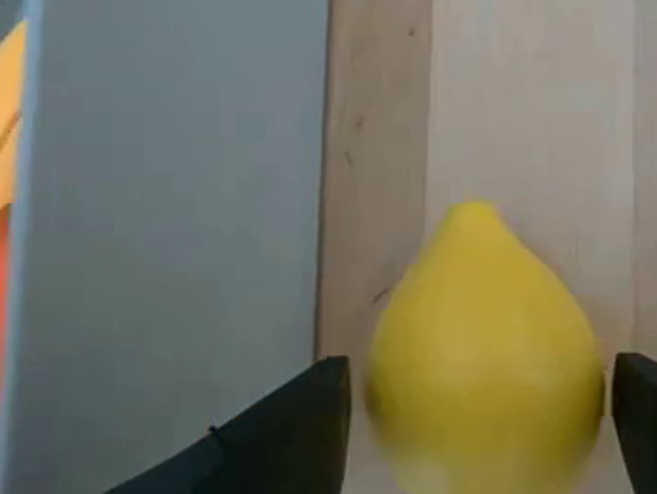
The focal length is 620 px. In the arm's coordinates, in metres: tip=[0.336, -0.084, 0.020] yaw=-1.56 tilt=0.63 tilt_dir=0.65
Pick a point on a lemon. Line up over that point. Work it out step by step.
Lemon: at (485, 377)
Going straight down, the gripper lands at: (480, 380)
Error right in the picture ≈ 0.005 m
Error up in the picture ≈ 0.001 m
Picture right, in the arm's axes = (cos(yaw), sin(yaw)) = (cos(-1.56), sin(-1.56)) = (0.011, -1.000)
Picture up, in the arm's axes = (-sin(yaw), cos(yaw)) = (1.000, 0.011)
Move = error right × picture right + error up × picture up = 0.005 × (0.011, -1.000) + 0.001 × (1.000, 0.011) = (0.001, -0.005) m
Target = tip + move = (0.336, -0.084) + (0.001, -0.005) = (0.337, -0.089) m
Length of the move = √(0.001² + (-0.005)²) = 0.005 m
Already lined up (within 0.02 m)? 0.005 < 0.02, so yes
